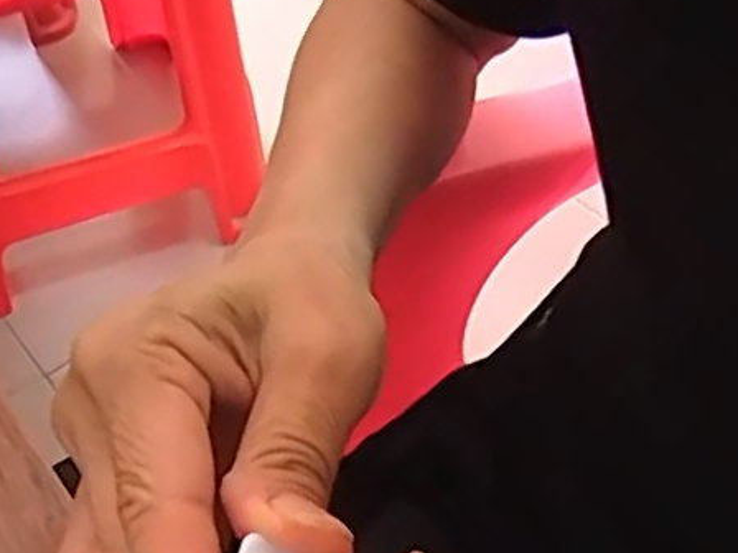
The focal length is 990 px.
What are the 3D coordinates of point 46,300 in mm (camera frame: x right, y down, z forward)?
(-332, 25, 996)

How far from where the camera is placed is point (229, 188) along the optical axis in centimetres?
100.7

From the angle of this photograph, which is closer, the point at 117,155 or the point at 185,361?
the point at 185,361

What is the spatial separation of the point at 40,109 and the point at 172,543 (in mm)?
1202

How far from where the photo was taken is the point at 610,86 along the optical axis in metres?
0.26

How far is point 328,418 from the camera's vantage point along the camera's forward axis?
0.705 feet

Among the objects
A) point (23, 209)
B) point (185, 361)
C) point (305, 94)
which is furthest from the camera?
point (23, 209)

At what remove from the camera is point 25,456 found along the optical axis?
29.9cm

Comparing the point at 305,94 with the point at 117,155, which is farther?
the point at 117,155

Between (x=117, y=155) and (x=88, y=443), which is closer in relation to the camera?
(x=88, y=443)

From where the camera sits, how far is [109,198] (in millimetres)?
952

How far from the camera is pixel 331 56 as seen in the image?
379 mm

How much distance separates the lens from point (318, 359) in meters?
0.22

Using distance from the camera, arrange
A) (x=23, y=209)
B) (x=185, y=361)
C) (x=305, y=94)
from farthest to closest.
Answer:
1. (x=23, y=209)
2. (x=305, y=94)
3. (x=185, y=361)

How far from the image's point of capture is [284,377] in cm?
21.8

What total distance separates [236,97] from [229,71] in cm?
2.9

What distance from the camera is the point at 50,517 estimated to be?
28.6cm

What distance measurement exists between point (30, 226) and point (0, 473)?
67.3 centimetres

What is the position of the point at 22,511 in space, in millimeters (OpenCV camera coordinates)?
(-103, 70, 287)

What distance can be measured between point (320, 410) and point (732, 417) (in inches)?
7.65

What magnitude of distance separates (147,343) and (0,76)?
3.737 ft

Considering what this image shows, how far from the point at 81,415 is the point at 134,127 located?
1185 millimetres

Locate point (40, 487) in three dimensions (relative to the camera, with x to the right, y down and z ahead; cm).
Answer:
(-10.0, 6.4, 29.3)
